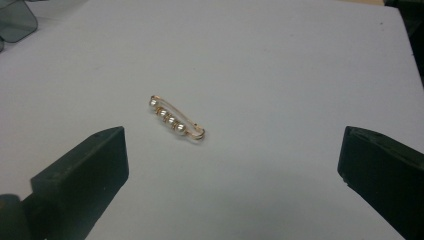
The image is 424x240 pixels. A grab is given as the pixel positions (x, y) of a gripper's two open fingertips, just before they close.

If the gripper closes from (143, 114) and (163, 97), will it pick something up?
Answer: No

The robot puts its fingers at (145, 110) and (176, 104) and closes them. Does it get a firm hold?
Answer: Yes

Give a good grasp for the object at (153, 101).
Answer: [[157, 132], [182, 112]]

